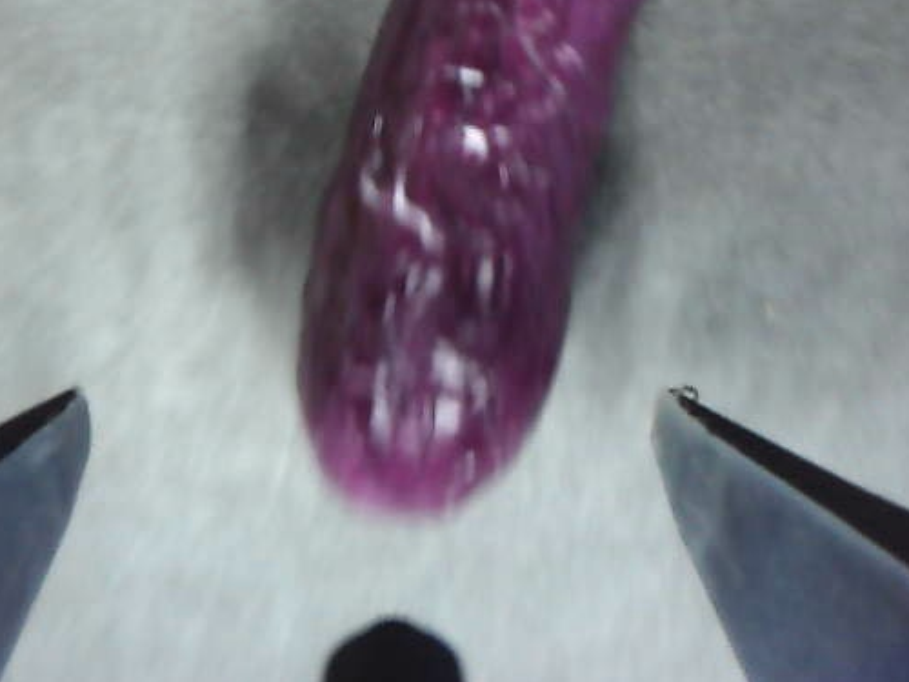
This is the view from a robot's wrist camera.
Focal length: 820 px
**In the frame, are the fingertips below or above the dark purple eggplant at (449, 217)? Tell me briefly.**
The fingertips appear below the dark purple eggplant at (449, 217) in the frame.

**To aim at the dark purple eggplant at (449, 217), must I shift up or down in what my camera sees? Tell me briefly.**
Direction: up.

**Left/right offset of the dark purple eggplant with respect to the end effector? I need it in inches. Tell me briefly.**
Should be 0.4 inches to the right.

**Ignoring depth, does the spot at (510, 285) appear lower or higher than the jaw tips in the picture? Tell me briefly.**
The spot at (510, 285) is higher in the picture.

